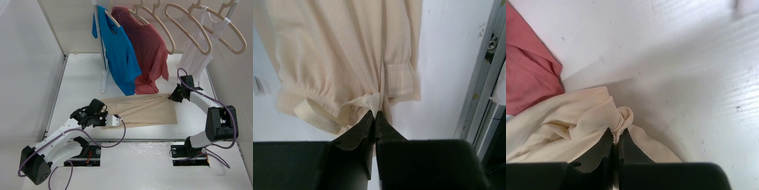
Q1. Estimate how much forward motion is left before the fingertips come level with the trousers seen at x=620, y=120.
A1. 7 millimetres

